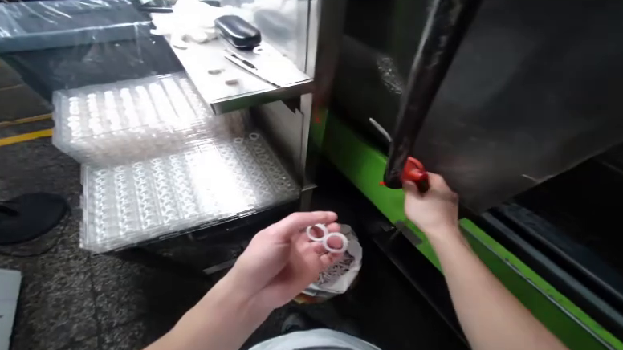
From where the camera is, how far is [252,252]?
20.5 cm

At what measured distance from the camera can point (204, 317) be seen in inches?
7.35

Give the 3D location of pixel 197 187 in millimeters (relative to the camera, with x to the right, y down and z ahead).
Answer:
(-301, 45, 639)

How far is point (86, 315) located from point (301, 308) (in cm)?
102.5

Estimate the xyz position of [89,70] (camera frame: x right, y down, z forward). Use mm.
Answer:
(-673, -418, 751)

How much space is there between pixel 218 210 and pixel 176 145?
0.320m

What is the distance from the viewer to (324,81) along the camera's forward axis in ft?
1.257

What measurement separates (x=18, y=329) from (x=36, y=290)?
8.41 inches

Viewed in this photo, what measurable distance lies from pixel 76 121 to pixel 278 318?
1.289m

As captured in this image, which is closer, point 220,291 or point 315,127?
point 220,291

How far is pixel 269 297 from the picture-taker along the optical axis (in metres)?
0.200

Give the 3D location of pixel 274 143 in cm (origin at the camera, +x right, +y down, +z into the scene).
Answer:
(-10.2, -11.2, 68.9)

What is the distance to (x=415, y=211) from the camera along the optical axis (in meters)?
0.363

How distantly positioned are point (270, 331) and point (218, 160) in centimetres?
107.5

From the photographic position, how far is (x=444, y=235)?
32.9 centimetres

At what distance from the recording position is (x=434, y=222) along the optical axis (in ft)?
1.124

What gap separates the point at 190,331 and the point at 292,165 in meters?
0.512

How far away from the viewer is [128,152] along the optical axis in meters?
0.711

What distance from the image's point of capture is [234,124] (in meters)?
0.786
